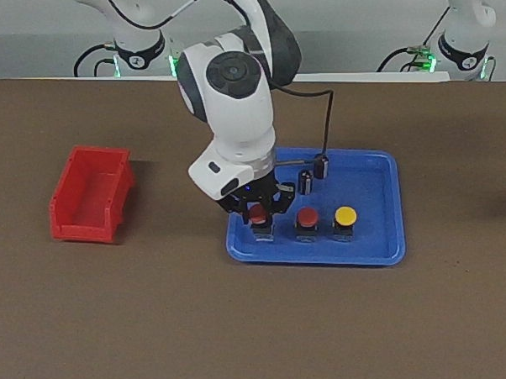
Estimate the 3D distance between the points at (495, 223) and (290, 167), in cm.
42.9
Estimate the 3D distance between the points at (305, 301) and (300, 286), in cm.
2.9
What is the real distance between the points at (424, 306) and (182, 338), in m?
0.43
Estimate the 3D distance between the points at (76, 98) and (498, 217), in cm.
96.6
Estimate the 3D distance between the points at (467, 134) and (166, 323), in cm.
74.2
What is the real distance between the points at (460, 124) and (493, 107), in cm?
10.3
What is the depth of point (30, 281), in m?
0.93
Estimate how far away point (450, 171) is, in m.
1.10
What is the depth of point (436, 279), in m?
0.95
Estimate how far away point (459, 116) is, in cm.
117.9
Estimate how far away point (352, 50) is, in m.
1.99
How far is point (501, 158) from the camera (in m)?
1.11
